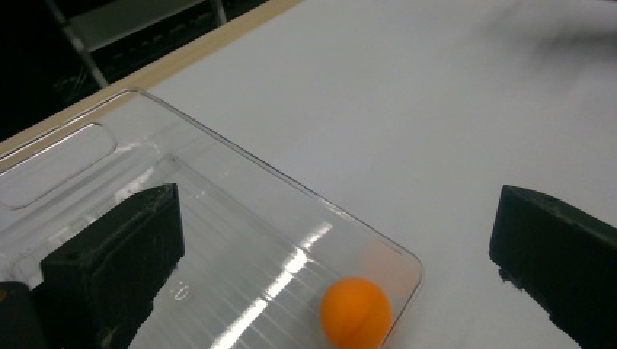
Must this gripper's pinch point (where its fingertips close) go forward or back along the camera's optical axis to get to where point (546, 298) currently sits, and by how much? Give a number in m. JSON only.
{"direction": "back", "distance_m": 0.041}

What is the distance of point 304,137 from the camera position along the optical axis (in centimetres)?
32.1

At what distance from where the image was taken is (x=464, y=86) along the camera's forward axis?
356 millimetres

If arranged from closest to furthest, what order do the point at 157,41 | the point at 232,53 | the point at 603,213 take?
1. the point at 603,213
2. the point at 232,53
3. the point at 157,41

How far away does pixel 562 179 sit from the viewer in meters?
0.263

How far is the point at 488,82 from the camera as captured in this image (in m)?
0.357

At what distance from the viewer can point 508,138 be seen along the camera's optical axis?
29.8 cm

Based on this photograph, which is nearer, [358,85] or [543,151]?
[543,151]

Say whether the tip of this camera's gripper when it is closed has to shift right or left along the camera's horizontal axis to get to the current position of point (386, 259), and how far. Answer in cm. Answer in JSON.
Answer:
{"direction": "right", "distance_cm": 4.7}

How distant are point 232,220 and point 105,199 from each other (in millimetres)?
127

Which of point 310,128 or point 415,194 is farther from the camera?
point 310,128

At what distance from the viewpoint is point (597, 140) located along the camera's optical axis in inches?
11.34

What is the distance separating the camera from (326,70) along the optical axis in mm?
399

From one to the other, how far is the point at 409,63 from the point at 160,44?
205.2 cm

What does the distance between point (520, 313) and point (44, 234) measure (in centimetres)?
36.9

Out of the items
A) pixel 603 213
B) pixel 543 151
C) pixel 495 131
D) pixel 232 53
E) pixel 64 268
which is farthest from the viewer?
pixel 232 53

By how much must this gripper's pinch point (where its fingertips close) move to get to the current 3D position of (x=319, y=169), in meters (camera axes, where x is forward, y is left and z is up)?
(0.178, 0.000, 0.012)

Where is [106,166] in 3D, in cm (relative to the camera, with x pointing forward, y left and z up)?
(31.8, 20.4, 0.8)

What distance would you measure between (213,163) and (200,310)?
141 mm

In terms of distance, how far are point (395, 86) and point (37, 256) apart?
0.378 meters

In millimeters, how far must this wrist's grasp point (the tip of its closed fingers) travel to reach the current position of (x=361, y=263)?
132

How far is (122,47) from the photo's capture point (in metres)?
1.928

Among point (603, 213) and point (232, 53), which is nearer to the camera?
point (603, 213)

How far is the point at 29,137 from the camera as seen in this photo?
1.326 ft

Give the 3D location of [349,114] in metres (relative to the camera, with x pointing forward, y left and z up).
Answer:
(0.339, -0.044, 0.065)

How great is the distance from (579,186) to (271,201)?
25.5cm

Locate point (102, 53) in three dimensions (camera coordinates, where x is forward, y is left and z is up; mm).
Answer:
(1831, 1204, 712)
